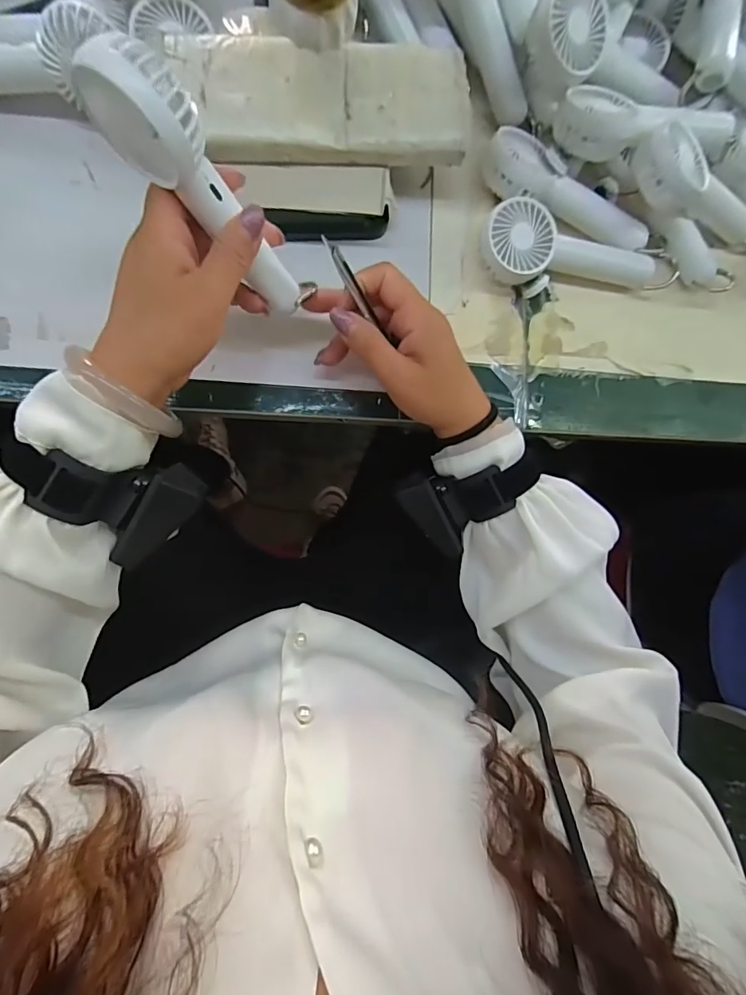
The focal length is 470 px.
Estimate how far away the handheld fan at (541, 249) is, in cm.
37.6
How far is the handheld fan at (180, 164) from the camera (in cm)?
26.3
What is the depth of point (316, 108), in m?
0.32
